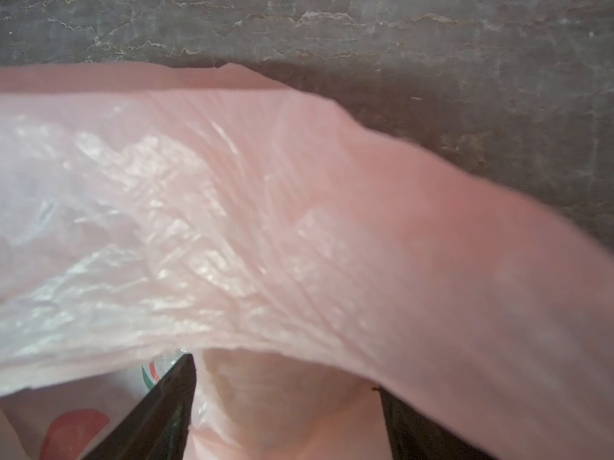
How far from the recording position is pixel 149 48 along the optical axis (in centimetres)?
19.5

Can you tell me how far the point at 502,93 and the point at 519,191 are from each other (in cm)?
6.1

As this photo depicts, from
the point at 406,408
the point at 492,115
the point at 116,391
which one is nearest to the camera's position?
the point at 406,408

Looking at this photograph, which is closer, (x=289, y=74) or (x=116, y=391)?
(x=116, y=391)

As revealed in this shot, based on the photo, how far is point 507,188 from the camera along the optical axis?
17.1 centimetres

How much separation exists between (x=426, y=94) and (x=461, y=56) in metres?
0.034

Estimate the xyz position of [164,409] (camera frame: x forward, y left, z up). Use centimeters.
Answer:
(6.8, 3.9, -4.6)

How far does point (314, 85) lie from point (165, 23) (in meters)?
0.135

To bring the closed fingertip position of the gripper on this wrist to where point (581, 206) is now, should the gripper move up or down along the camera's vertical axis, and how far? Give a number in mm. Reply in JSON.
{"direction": "up", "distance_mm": 61}

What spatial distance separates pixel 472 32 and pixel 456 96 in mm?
45

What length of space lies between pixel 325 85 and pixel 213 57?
3.54 inches

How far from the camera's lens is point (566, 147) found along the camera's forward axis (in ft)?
0.564

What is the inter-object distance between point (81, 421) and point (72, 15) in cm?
30.1

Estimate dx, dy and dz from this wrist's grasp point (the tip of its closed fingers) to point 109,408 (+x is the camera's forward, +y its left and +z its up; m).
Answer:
(0.058, 0.114, -0.057)

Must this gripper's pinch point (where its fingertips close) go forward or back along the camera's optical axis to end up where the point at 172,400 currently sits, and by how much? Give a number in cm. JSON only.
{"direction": "back", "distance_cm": 2.2}

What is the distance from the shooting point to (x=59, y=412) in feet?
0.504

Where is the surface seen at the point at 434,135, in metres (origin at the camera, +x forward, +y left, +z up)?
(0.177, -0.082, 0.058)

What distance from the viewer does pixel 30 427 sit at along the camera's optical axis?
15.2cm

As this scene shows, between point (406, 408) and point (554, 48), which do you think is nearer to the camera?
point (406, 408)

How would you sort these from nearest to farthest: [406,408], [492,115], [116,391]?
[406,408] → [116,391] → [492,115]

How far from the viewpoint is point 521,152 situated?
0.173m

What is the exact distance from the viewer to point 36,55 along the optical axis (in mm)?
200

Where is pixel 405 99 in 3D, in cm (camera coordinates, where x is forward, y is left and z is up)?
(18.0, -6.5, 8.3)

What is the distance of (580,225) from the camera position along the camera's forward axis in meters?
0.167

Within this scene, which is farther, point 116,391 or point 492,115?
point 492,115

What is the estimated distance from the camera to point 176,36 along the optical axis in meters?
0.195

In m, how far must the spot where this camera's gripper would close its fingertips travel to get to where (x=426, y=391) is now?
0.080
